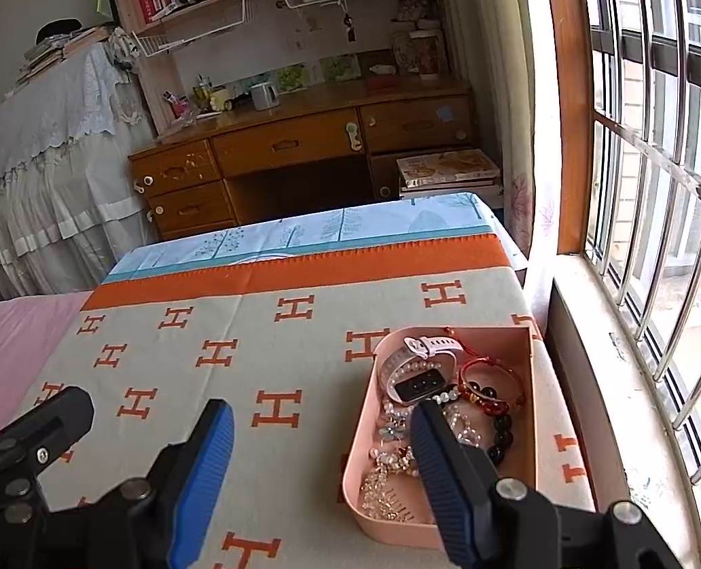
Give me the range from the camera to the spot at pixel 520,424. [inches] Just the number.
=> 11.6
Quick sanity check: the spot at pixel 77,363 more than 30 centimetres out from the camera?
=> Yes.
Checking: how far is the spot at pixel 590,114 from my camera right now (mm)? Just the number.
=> 815
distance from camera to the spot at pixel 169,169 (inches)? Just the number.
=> 52.2
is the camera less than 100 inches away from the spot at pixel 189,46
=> Yes.
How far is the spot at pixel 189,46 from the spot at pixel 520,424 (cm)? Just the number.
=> 188.8
